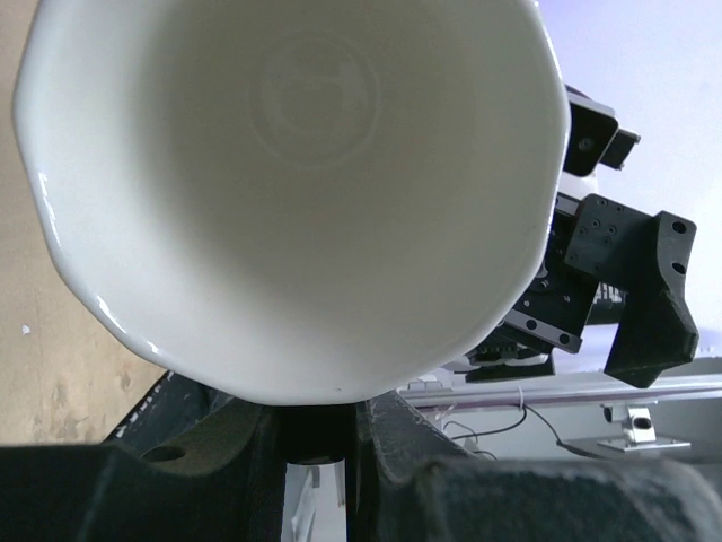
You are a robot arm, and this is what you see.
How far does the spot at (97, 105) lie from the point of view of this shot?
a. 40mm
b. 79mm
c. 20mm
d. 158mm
b
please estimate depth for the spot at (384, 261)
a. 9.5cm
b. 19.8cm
a
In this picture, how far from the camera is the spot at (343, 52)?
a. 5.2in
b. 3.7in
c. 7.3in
b
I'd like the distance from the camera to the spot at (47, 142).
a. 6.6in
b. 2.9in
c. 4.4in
b
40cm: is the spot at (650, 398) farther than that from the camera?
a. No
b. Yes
b
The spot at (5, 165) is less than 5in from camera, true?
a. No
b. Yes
a
